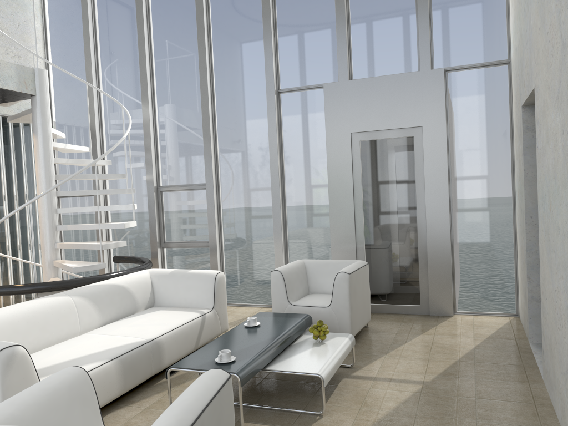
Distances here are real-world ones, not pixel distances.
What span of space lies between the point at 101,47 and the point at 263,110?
269cm

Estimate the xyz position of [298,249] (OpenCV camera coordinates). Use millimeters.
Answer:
(176, 452, 6114)

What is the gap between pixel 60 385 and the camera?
2052 mm

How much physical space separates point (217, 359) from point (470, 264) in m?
3.37

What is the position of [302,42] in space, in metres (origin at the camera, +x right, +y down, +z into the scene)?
(0.22, -2.06, 5.95)

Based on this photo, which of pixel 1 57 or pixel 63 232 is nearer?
pixel 1 57

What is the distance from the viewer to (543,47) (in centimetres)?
300

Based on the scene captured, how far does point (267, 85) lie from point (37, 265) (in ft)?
12.7

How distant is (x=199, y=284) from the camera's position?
4818mm

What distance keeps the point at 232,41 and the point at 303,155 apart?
1752mm

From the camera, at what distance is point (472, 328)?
4925 mm

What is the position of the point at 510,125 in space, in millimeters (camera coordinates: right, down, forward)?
(2393, -923, 5194)

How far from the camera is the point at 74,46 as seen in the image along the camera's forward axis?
23.5 feet

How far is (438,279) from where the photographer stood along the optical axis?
5430 mm

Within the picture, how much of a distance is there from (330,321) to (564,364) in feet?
7.21

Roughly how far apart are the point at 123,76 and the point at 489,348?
5709 mm

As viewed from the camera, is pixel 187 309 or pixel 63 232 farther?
pixel 63 232

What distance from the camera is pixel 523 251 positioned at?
4.61 metres

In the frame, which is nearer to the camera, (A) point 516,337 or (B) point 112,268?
(A) point 516,337

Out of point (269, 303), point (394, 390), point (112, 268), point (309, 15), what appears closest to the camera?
point (394, 390)

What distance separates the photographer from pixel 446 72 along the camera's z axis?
5388 mm

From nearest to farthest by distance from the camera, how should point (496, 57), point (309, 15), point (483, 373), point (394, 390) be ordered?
point (394, 390)
point (483, 373)
point (496, 57)
point (309, 15)

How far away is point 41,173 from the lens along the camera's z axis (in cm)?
564
